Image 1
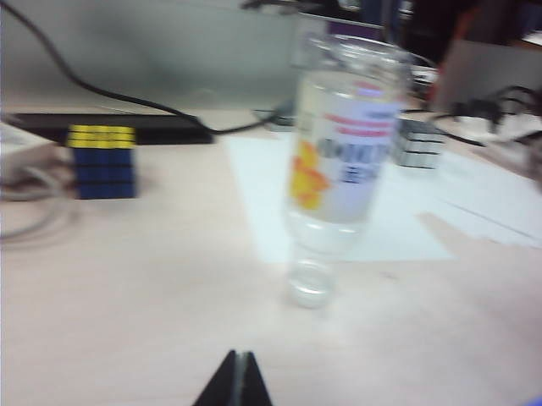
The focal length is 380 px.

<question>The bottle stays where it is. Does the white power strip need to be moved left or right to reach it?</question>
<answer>right</answer>
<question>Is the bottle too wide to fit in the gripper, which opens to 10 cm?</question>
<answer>nope</answer>
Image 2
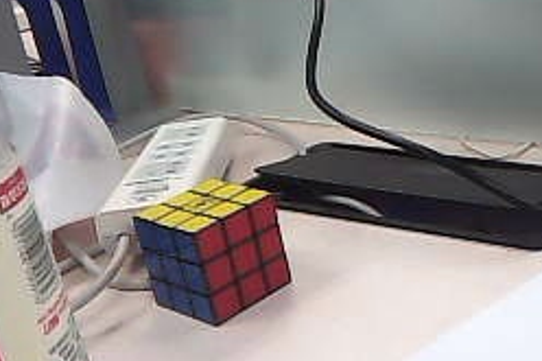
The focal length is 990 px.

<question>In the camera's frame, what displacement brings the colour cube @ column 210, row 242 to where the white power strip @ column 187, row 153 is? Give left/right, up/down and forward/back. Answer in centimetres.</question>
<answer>5.2 cm left, 5.1 cm up, 16.9 cm forward</answer>
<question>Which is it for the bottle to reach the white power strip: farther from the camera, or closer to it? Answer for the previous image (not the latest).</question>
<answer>farther</answer>
